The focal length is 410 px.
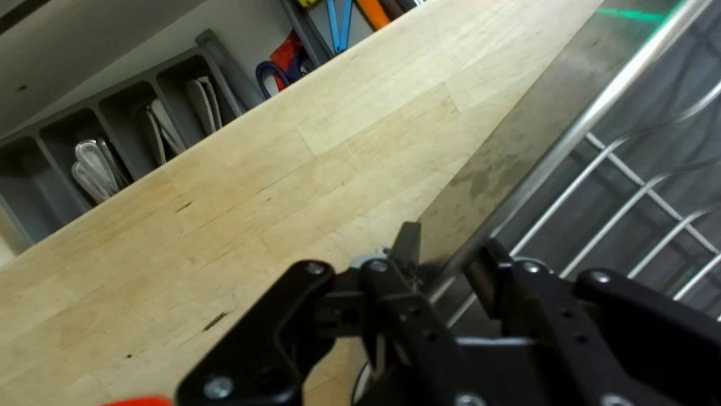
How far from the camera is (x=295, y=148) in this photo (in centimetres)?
25.6

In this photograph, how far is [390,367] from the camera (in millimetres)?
90

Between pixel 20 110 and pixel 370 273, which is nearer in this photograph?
pixel 370 273

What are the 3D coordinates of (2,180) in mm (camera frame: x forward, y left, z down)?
(418, 365, -24)

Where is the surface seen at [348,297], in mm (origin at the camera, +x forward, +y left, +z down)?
(119, 4, 27)

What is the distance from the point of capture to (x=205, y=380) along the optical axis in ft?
0.27

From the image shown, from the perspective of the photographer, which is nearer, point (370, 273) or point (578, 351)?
point (578, 351)

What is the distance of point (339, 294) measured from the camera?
119 mm

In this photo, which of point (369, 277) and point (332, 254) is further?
point (332, 254)

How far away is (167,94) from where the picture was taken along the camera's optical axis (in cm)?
39.6

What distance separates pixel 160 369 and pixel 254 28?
31.9 cm

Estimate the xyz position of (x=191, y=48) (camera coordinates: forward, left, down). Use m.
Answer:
(0.383, 0.159, -0.144)

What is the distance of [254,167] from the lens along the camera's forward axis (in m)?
0.26

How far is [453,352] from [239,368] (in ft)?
0.14

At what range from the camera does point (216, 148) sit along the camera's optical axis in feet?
0.84

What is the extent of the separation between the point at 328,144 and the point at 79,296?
19.6 cm

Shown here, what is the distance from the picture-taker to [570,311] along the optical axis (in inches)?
3.88

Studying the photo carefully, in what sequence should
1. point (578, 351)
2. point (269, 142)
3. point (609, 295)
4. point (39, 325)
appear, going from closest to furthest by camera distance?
point (578, 351) → point (609, 295) → point (269, 142) → point (39, 325)

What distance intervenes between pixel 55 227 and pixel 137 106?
0.16 meters

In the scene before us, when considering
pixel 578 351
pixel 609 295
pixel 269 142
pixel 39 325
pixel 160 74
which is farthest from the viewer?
pixel 160 74

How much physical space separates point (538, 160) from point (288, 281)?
0.312 ft

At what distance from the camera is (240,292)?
0.28 metres

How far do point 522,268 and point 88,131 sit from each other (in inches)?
17.21
